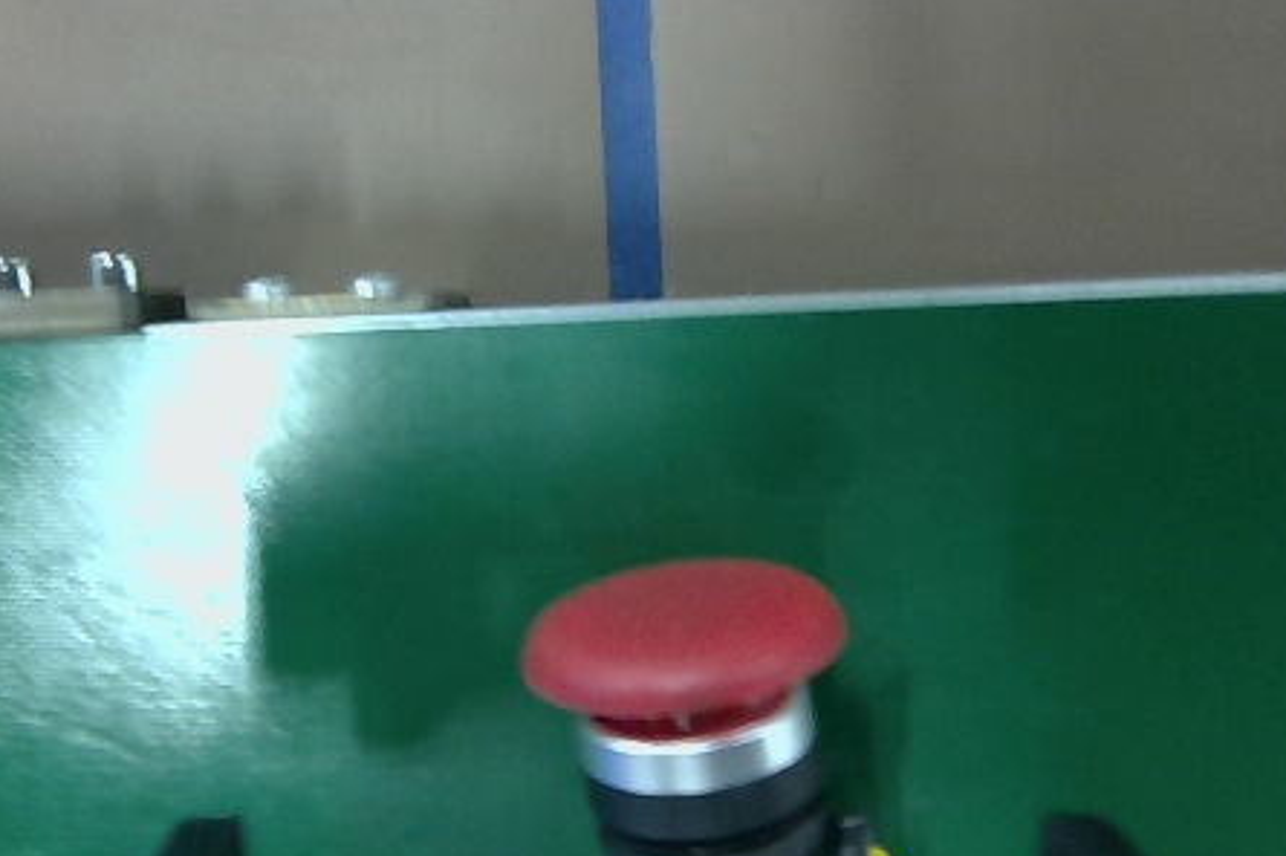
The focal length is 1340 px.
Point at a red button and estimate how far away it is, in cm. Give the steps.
Position in the image: (700, 637)
Opposite edges: (525, 657), (845, 628)
Size in pixels = √((845 − 525)² + (657 − 628)²) = 321 px
Physical size ≈ 4.2 cm
Distance = focal length × physical size ÷ size in pixels = 1340 × 4.2 ÷ 321 = 17.5 cm
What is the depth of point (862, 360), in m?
0.182
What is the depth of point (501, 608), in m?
0.187
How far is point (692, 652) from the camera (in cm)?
16.6
